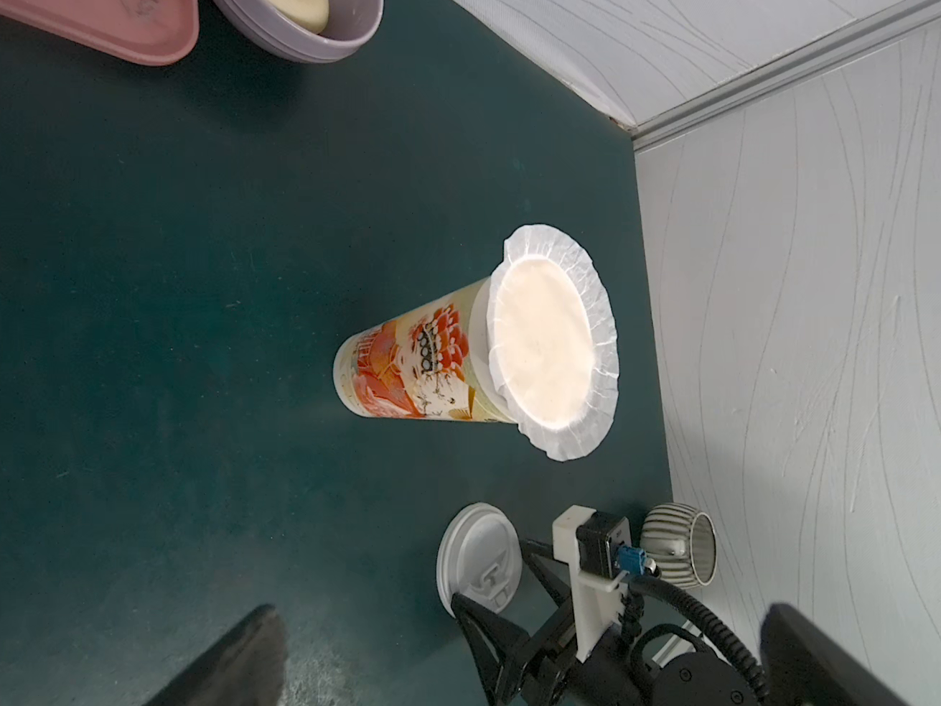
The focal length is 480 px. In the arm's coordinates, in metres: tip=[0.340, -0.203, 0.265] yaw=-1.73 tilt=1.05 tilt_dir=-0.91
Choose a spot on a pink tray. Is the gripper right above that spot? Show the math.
Pink tray: pixel (139, 30)
Where the gripper would land: (157, 543)
Offset right in the picture ~ -0.046 m
Offset up in the picture ~ 0.257 m
Picture right, in the arm's axes = (cos(yaw), sin(yaw)) = (cos(-1.73), sin(-1.73)) = (-0.159, -0.987)
Picture up, in the arm's axes = (-sin(yaw), cos(yaw)) = (0.987, -0.159)
Move = offset right * picture right + offset up * picture up = -0.046 * (-0.159, -0.987) + 0.257 * (0.987, -0.159) = (0.261, 0.005) m
Goal = tip + move = (0.340, -0.203) + (0.261, 0.005) = (0.601, -0.198) m
Length of the move = sqrt(0.261**2 + 0.005**2) = 0.261 m
Lined up (within 0.02 m)? 0.261 >= 0.02, so no
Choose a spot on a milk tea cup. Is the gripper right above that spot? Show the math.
Milk tea cup: pixel (415, 371)
Where the gripper would land: (157, 543)
Offset right in the picture ~ 0.085 m
Offset up in the picture ~ 0.087 m
Picture right, in the arm's axes = (cos(yaw), sin(yaw)) = (cos(-1.73), sin(-1.73)) = (-0.159, -0.987)
Picture up, in the arm's axes = (-sin(yaw), cos(yaw)) = (0.987, -0.159)
Move = offset right * picture right + offset up * picture up = 0.085 * (-0.159, -0.987) + 0.087 * (0.987, -0.159) = (0.072, -0.098) m
Goal = tip + move = (0.340, -0.203) + (0.072, -0.098) = (0.412, -0.301) m
Length of the move = sqrt(0.072**2 + (-0.098)**2) = 0.122 m
Lined up (within 0.02 m)? 0.122 >= 0.02, so no
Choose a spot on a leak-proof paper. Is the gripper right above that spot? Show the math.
Leak-proof paper: pixel (598, 299)
Where the gripper would land: (157, 543)
Offset right in the picture ~ 0.149 m
Offset up in the picture ~ 0.125 m
Picture right, in the arm's axes = (cos(yaw), sin(yaw)) = (cos(-1.73), sin(-1.73)) = (-0.159, -0.987)
Picture up, in the arm's axes = (-sin(yaw), cos(yaw)) = (0.987, -0.159)
Move = offset right * picture right + offset up * picture up = 0.149 * (-0.159, -0.987) + 0.125 * (0.987, -0.159) = (0.100, -0.167) m
Goal = tip + move = (0.340, -0.203) + (0.100, -0.167) = (0.440, -0.370) m
Length of the move = sqrt(0.100**2 + (-0.167)**2) = 0.195 m
Lined up (within 0.02 m)? 0.195 >= 0.02, so no
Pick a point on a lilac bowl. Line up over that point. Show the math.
Lilac bowl: pixel (326, 47)
Where the gripper would land: (157, 543)
Offset right in the picture ~ 0.032 m
Offset up in the picture ~ 0.272 m
Picture right, in the arm's axes = (cos(yaw), sin(yaw)) = (cos(-1.73), sin(-1.73)) = (-0.159, -0.987)
Picture up, in the arm's axes = (-sin(yaw), cos(yaw)) = (0.987, -0.159)
Move = offset right * picture right + offset up * picture up = 0.032 * (-0.159, -0.987) + 0.272 * (0.987, -0.159) = (0.263, -0.075) m
Goal = tip + move = (0.340, -0.203) + (0.263, -0.075) = (0.603, -0.278) m
Length of the move = sqrt(0.263**2 + (-0.075)**2) = 0.273 m
Already lined up (within 0.02 m)? 0.273 >= 0.02, so no
